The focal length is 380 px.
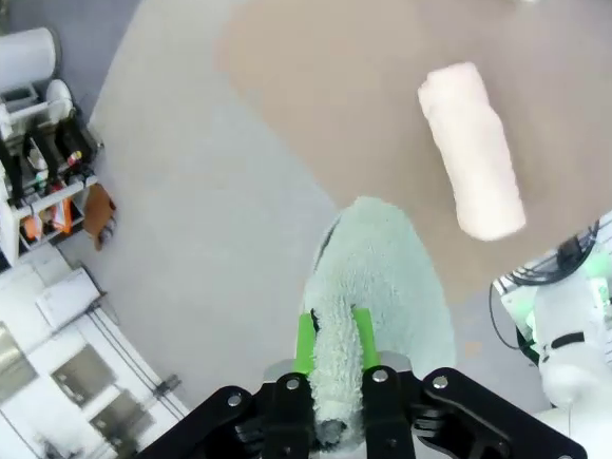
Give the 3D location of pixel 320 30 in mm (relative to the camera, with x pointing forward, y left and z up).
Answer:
(497, -22, 285)

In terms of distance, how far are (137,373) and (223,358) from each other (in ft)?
4.181

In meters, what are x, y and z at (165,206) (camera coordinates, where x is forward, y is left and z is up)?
(2.201, 0.850, 0.140)

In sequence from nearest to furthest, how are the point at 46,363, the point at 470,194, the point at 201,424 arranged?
the point at 201,424 < the point at 470,194 < the point at 46,363

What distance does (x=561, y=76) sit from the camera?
0.378 m

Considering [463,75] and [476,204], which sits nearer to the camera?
[463,75]

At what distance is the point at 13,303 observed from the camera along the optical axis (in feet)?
8.952

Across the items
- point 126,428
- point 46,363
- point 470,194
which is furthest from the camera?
point 126,428

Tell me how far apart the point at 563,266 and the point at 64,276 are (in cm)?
388.6

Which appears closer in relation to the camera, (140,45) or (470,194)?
(470,194)

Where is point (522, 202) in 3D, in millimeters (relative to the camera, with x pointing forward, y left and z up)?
(474, -303, 38)

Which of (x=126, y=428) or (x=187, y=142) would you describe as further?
(x=126, y=428)

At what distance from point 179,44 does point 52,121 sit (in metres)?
1.311

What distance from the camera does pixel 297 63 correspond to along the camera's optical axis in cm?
53.7

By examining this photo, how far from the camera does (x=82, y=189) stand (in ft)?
7.872

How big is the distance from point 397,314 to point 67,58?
2819 millimetres

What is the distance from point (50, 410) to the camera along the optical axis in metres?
2.548

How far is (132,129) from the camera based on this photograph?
205.1 cm

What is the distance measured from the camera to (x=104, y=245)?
2791mm

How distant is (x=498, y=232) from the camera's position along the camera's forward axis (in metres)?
0.438

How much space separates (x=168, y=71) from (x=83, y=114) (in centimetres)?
94.8

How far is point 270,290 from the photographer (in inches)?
82.82

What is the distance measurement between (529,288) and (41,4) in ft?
10.709
